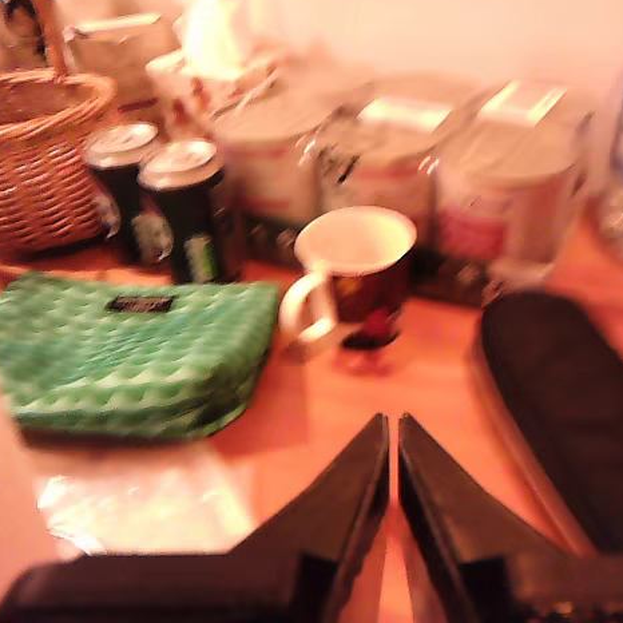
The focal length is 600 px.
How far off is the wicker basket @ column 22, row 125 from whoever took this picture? ~49.9 centimetres
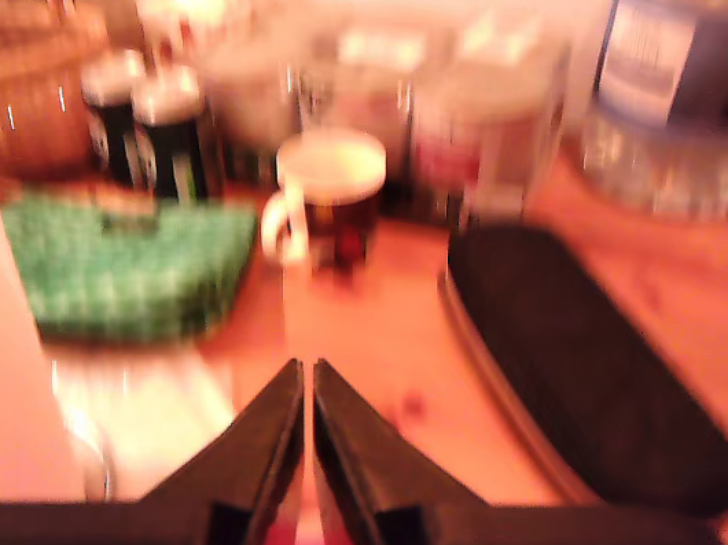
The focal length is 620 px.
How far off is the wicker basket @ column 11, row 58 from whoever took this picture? ~55.5 centimetres
